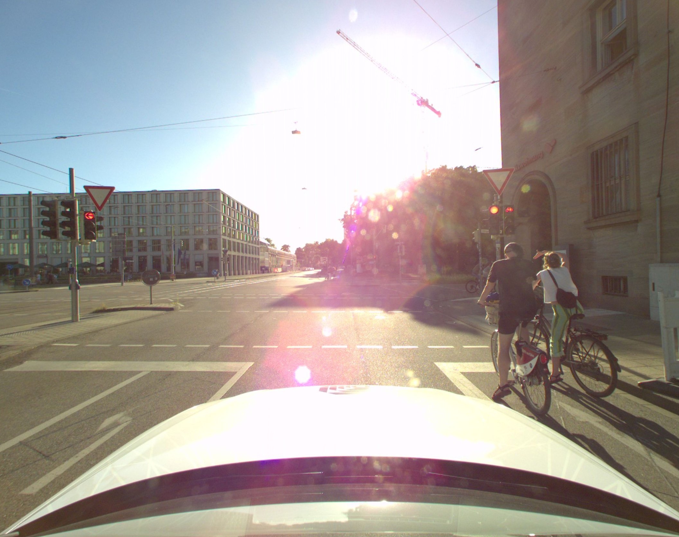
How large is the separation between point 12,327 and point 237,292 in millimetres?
11947

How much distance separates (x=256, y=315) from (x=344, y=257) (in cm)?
6308

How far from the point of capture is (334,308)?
12.2m

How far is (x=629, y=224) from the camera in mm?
8084

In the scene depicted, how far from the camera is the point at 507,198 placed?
46.2 feet

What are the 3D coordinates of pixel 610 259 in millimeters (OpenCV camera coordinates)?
(7547, -248, 8690)

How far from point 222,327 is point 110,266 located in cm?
8995

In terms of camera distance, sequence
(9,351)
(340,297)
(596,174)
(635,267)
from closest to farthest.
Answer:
(9,351), (635,267), (596,174), (340,297)

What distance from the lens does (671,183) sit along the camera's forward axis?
7.05 m

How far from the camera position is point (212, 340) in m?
6.84

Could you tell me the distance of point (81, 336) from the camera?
736 centimetres

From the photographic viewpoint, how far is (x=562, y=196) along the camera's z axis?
10.5 metres

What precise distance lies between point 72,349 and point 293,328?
14.8 feet

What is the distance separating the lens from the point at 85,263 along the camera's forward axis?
79410mm

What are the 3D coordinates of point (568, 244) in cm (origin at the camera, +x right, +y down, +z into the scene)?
(717, -74, 977)

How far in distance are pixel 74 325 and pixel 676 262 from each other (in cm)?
1475

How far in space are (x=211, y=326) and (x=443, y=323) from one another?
6.44m

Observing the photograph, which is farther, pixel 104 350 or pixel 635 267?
pixel 635 267

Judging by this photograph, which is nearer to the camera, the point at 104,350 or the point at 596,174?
the point at 104,350

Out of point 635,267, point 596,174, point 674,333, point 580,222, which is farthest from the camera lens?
point 580,222

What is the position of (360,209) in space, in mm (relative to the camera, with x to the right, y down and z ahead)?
(3299, -9104, 48967)

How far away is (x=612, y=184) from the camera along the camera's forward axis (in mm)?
8580

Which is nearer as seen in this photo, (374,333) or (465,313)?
(374,333)
